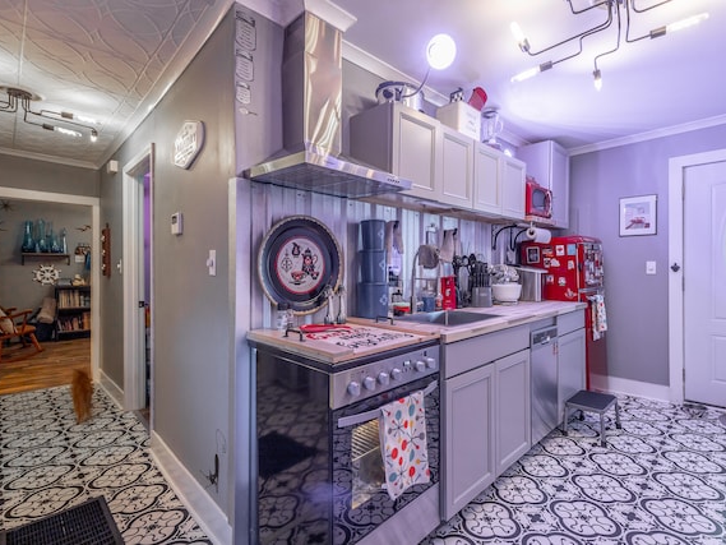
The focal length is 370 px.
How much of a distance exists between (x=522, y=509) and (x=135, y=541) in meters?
1.89

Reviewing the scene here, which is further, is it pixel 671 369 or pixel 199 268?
pixel 671 369

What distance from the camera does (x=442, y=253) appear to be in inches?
109

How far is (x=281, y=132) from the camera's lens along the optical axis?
183 centimetres

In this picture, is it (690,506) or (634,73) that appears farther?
(634,73)

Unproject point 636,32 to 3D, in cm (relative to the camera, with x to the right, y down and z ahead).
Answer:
(154, -135, 202)

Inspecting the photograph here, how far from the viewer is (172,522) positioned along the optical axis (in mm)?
1915

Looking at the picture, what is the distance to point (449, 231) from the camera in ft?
9.11

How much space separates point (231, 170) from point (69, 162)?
3.72 m

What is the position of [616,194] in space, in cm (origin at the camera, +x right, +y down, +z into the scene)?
(257, -79, 364)

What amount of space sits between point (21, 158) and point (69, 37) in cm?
274

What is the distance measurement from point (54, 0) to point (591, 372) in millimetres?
4727

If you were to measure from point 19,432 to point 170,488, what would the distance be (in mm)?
1755

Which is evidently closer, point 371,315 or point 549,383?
point 371,315

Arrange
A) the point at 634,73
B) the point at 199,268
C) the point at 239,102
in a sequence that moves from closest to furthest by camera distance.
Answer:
the point at 239,102 < the point at 199,268 < the point at 634,73

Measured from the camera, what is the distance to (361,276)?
217 cm

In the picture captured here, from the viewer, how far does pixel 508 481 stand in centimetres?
214

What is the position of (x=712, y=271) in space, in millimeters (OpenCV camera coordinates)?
(3102, -12, 3153)

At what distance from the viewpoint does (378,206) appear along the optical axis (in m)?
2.34

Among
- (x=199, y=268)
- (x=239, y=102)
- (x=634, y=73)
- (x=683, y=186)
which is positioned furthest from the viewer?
(x=683, y=186)

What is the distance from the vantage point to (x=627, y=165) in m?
3.58

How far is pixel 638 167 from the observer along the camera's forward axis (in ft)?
11.6

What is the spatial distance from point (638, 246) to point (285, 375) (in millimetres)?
3704
